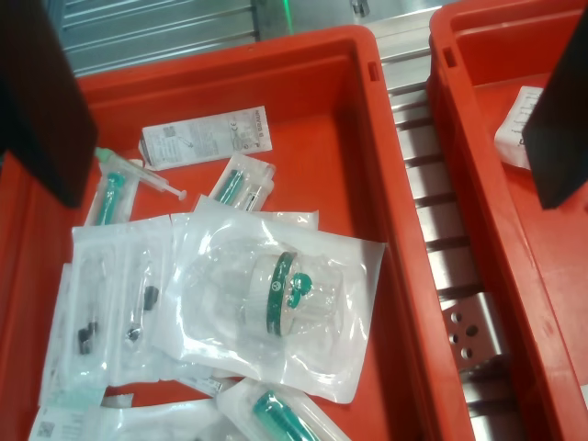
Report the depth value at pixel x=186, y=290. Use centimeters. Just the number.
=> 39.3
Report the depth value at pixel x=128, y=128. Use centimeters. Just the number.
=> 49.1
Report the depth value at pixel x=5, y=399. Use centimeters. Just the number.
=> 36.8
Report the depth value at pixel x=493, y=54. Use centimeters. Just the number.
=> 46.1
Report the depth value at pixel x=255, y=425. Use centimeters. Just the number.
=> 34.8
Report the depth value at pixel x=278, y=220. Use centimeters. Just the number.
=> 42.9
